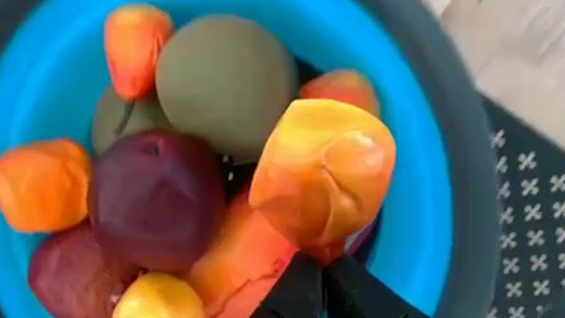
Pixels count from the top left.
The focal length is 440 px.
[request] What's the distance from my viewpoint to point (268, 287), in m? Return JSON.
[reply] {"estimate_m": 0.154}
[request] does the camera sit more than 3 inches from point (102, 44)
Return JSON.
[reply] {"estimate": true}
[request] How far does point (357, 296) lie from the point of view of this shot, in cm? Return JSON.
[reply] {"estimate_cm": 7.8}
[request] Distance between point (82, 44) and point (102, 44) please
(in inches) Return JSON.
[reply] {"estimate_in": 0.3}
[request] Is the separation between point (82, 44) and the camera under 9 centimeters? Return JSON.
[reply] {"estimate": false}
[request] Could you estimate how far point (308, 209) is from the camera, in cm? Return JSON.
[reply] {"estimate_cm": 9.6}
